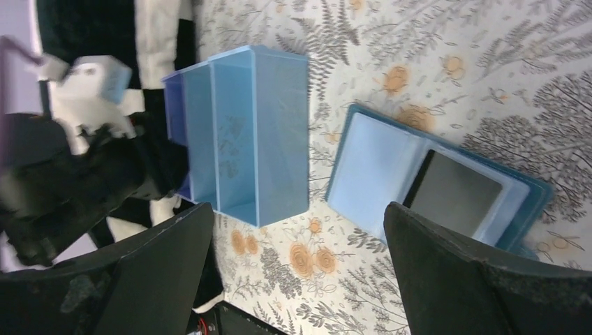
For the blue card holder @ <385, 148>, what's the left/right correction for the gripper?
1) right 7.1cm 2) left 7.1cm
1
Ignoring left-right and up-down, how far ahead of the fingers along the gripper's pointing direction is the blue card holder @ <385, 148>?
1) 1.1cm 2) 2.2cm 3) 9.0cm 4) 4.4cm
3
